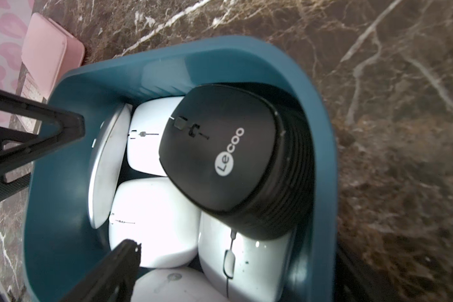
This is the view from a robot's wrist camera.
Prompt: If the gripper were to line up with the pale mice at (155, 222), would it shift left or right?
Response: left

Prompt: At what distance from the camera does the black mouse at (214, 149) appear, in centimetres? Roughly is fine.
Response: 11 cm

Prompt: Vertical offset of the black mouse at (214, 149) w.r.t. gripper axis, tool frame. Give it in centimetres. Roughly is fine.
Response: 3 cm up

Prompt: Along the direction of approach, how far does the pale mice at (155, 222) lie ahead of the tips, in centimetres? Roughly is fine.
Response: 4 cm

